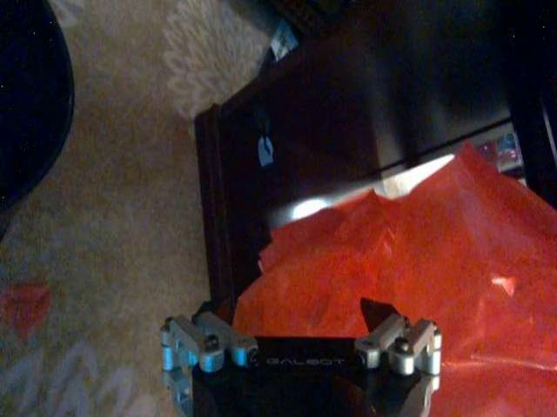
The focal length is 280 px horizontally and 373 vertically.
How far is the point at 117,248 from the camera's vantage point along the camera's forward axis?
0.469 metres

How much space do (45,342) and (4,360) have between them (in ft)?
0.126

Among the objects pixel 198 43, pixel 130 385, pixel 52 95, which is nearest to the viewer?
pixel 52 95

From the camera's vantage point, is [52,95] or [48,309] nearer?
[52,95]

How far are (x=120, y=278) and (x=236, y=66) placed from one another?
0.544 metres

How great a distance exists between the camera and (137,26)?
1.902 ft

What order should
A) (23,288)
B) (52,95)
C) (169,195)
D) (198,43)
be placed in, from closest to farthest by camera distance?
1. (52,95)
2. (23,288)
3. (169,195)
4. (198,43)

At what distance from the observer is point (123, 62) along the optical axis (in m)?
0.541

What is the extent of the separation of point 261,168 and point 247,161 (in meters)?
0.063

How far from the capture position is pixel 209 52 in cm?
73.0

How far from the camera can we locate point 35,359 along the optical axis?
1.196 feet

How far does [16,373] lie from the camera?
34.9 cm

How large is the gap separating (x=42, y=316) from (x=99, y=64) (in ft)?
1.088

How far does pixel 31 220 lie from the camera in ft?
1.291

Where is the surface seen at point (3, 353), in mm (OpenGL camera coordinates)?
(-341, -130, -345)

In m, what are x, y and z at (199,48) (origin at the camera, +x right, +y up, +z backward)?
(-0.206, 0.306, -0.704)

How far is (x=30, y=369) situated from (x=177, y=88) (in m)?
0.458

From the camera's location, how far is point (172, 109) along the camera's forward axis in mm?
610

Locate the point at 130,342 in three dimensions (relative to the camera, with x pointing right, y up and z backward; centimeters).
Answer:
(-24.8, -16.1, -45.8)

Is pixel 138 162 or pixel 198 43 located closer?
pixel 138 162

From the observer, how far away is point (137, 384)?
0.458 metres

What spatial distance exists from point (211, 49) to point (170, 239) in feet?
1.326

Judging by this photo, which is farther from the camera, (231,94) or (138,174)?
(231,94)
